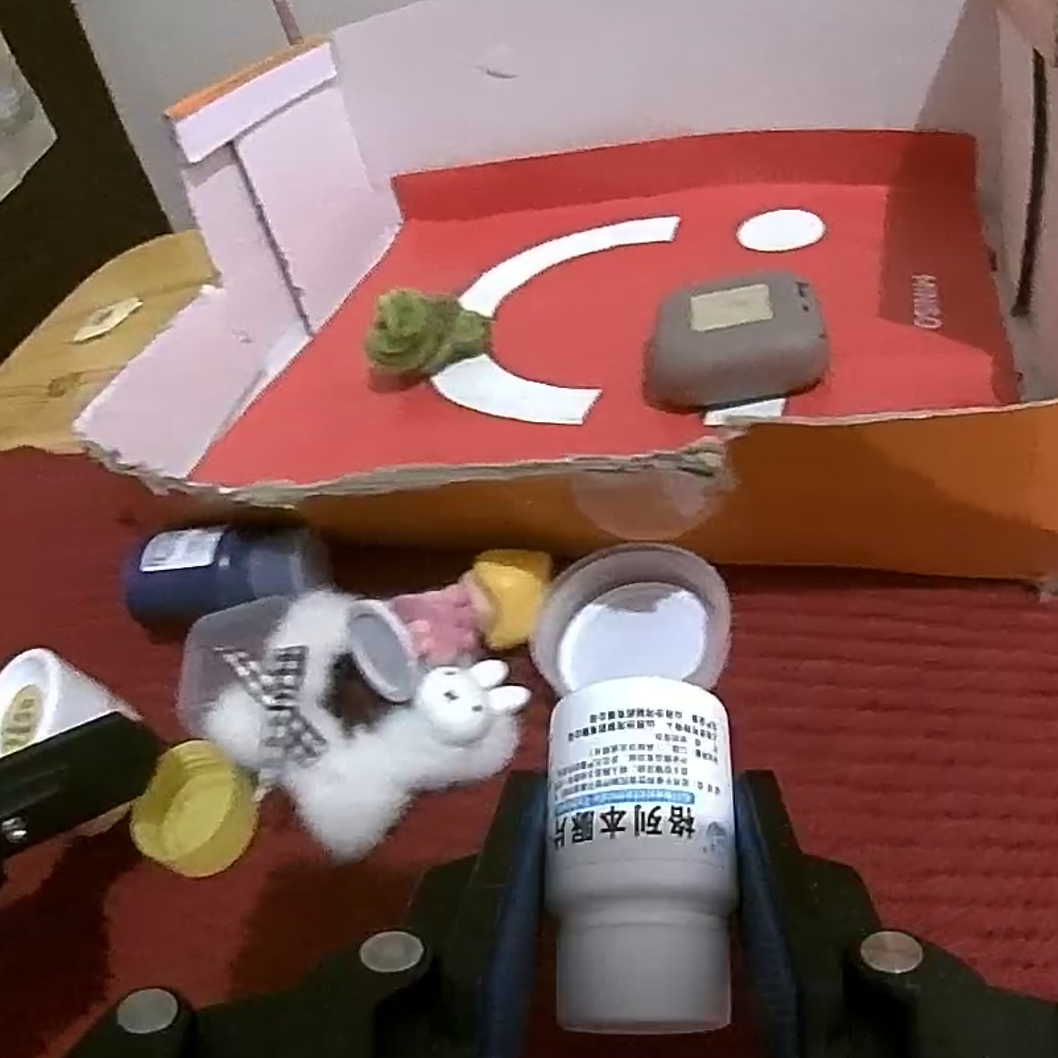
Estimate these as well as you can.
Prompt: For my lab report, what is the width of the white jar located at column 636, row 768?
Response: Roughly 2.5 centimetres

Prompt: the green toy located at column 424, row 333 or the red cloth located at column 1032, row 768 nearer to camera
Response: The red cloth

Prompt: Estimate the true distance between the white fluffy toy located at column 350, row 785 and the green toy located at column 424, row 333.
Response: Roughly 15.0 centimetres

